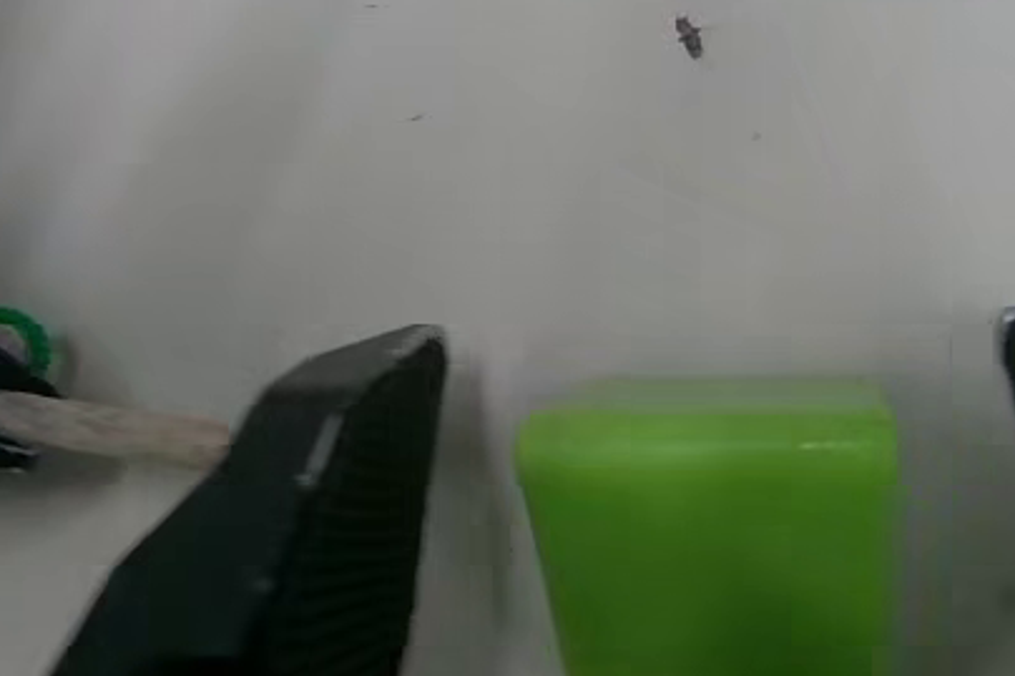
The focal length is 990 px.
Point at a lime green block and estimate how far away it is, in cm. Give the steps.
Location: (714, 539)
Edge pixels: (538, 550), (895, 550)
Span in pixels = 895 - 538 = 357 px
True span ≈ 3.0 cm
Distance = focal length × true span / span in pixels = 990 × 3.0 / 357 = 8.3 cm
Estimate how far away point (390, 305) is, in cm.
11.4
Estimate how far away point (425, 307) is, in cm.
11.3
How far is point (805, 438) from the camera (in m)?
0.078
